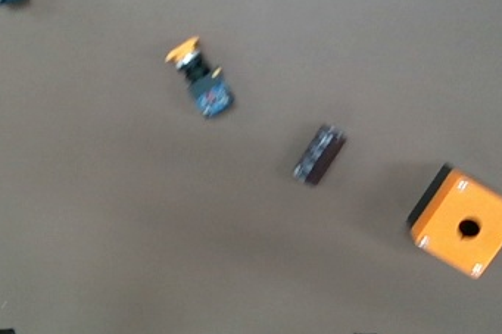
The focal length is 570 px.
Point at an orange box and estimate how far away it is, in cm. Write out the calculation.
Position in the image: (461, 222)
Edge pixels: (421, 197), (501, 245)
Apparent size = √((501 - 421)² + (245 - 197)²) = 93 px
Physical size ≈ 8.7 cm
Depth = focal length × physical size / apparent size = 570 × 8.7 / 93 = 53.3 cm
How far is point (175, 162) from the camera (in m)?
0.644
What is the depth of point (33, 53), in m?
0.643
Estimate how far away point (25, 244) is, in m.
0.693
